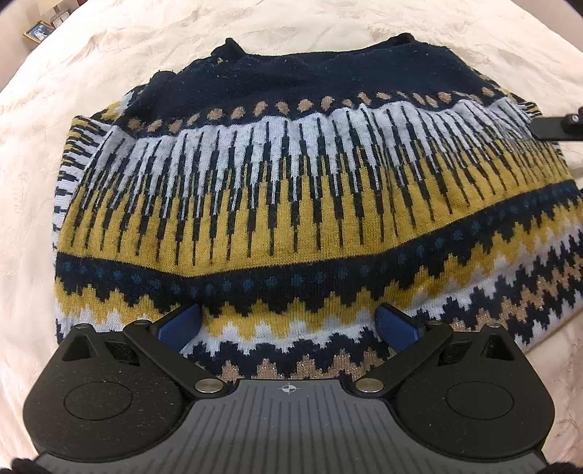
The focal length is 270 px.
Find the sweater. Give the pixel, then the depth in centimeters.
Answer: <291, 190>, 14.8 cm
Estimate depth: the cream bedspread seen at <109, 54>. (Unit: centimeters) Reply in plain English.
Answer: 24.2 cm from the camera.
